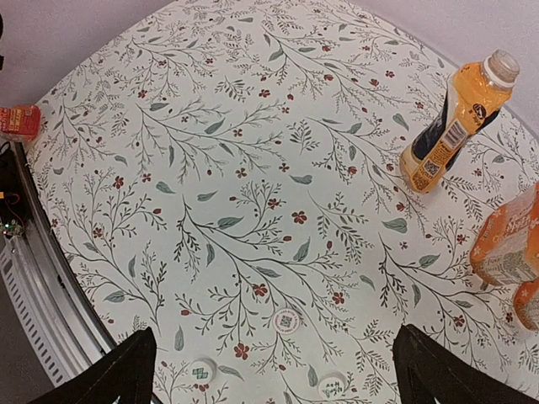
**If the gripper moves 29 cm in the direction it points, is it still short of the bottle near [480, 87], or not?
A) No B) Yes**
A

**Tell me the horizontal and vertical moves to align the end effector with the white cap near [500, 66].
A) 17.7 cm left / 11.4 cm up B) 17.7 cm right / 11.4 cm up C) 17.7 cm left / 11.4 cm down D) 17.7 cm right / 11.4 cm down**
B

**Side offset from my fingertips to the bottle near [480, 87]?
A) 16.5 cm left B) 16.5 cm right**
B

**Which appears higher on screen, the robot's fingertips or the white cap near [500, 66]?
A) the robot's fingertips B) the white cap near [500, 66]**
B

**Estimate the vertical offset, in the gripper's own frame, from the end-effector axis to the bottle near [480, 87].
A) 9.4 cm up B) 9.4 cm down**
A

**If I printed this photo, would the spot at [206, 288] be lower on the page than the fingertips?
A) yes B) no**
B

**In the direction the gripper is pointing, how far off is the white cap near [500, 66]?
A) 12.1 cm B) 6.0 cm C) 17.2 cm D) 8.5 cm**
A

